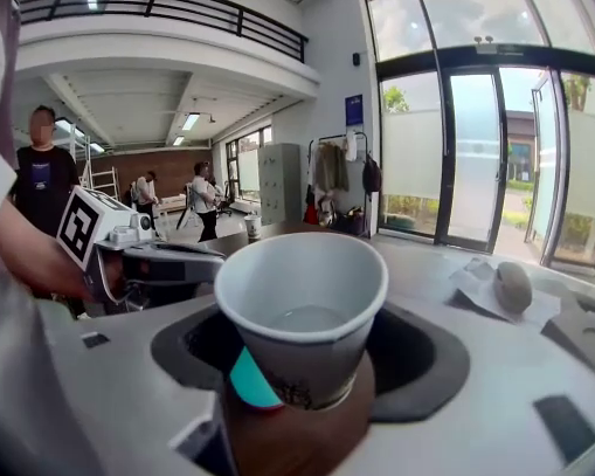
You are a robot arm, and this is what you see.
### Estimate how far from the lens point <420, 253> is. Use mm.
534 mm

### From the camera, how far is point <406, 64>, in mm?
1488 mm

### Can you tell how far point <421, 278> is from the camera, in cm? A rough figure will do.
41 cm

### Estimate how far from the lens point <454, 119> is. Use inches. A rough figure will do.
56 in

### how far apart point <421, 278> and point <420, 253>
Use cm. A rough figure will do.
17 cm

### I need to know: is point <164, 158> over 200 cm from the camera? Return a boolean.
True

